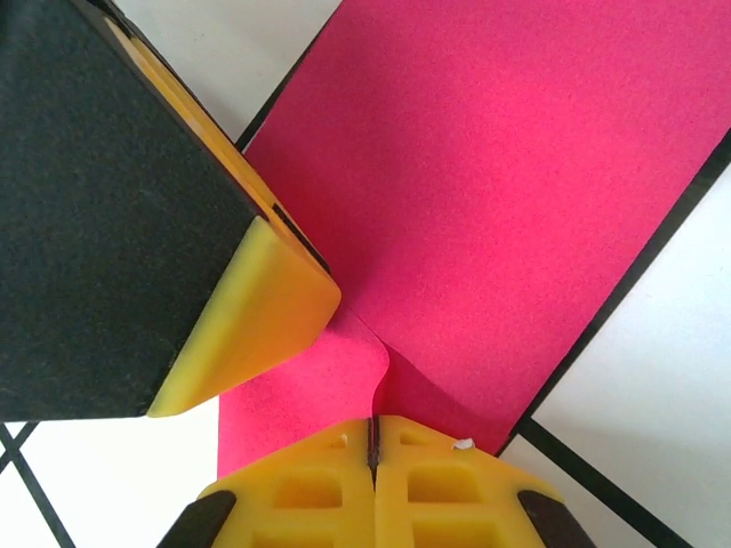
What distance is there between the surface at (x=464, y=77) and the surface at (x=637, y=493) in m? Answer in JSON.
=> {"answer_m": 0.094}
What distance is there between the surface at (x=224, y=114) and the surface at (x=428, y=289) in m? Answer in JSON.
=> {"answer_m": 0.082}
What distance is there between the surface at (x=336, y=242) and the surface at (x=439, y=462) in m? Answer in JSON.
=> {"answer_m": 0.057}
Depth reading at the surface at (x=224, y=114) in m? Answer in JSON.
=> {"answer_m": 0.132}
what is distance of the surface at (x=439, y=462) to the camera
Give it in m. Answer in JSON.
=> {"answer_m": 0.071}
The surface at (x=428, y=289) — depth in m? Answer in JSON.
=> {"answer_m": 0.099}
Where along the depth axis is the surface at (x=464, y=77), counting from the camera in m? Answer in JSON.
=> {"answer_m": 0.107}
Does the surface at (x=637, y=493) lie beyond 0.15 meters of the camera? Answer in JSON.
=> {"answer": false}
